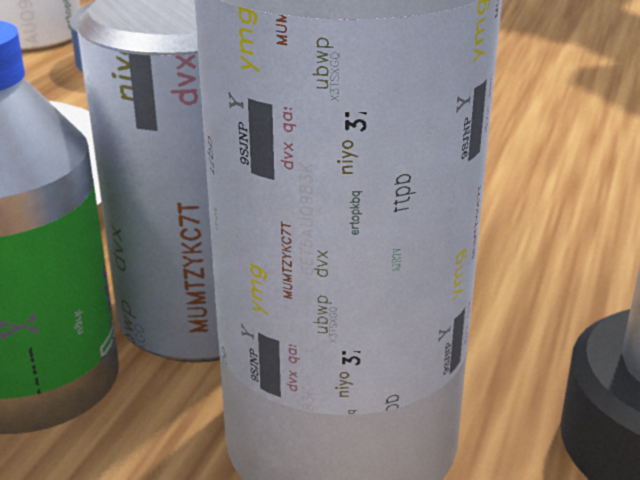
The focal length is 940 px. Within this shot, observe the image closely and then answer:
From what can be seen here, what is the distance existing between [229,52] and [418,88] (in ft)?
0.145

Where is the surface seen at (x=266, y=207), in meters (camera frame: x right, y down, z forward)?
(-0.013, -0.008, 0.230)

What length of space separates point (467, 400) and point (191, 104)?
136 mm

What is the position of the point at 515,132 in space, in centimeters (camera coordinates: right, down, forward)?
(10.6, -5.9, 51.3)

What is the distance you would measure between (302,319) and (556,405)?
0.120 metres

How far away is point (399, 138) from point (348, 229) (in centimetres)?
2.6

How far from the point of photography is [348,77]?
20.7 centimetres

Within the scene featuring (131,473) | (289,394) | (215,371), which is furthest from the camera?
(215,371)

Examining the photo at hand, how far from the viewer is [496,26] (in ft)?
0.741

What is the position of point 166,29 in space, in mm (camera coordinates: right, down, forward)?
(-46, -63, 282)

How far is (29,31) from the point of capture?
0.612m

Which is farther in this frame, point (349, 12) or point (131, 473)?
point (131, 473)

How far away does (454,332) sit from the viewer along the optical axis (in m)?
0.261

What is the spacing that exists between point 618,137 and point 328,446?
31.2cm

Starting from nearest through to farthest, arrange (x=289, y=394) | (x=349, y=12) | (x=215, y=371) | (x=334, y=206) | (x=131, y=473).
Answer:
(x=349, y=12), (x=334, y=206), (x=289, y=394), (x=131, y=473), (x=215, y=371)

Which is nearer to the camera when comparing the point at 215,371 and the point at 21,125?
the point at 21,125

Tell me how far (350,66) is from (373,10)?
0.52 inches

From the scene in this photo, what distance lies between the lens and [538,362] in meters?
0.340

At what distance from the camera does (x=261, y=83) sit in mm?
214

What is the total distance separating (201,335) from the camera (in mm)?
329

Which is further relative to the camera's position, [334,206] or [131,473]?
[131,473]

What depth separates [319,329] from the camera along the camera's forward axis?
24.3cm

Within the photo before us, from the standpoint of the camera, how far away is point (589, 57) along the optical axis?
614 mm
